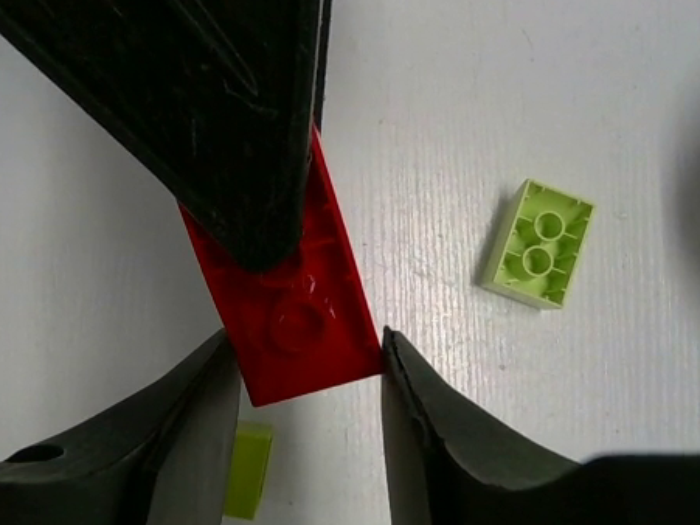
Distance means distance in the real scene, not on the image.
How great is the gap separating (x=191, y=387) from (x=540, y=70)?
0.803 ft

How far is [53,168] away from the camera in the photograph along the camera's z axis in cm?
26.9

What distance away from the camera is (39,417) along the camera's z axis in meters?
0.256

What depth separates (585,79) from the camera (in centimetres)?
28.9

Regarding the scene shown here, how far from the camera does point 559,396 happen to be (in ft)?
0.890

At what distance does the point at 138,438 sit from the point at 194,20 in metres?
0.067

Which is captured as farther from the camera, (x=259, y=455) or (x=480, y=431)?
(x=259, y=455)

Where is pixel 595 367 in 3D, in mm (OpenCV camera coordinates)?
(110, 47, 274)

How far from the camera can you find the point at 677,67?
292 mm

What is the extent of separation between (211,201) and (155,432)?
47 mm

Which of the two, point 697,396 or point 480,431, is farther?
point 697,396

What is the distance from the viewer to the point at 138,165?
27.2 centimetres

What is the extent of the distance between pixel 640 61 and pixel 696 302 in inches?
4.57

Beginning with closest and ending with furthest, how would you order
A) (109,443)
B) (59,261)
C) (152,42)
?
(109,443) < (152,42) < (59,261)

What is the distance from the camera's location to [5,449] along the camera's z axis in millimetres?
254

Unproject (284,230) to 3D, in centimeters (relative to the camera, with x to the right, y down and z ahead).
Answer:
(-1.3, -0.6, 12.0)

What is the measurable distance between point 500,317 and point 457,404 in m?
0.182

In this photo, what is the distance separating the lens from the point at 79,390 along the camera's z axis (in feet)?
0.849

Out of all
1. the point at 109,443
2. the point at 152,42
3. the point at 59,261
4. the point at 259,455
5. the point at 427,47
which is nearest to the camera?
the point at 109,443

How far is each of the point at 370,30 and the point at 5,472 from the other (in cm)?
26.1

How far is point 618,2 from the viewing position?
29.4 cm

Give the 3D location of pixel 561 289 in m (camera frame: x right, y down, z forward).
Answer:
(0.088, 0.011, 0.255)
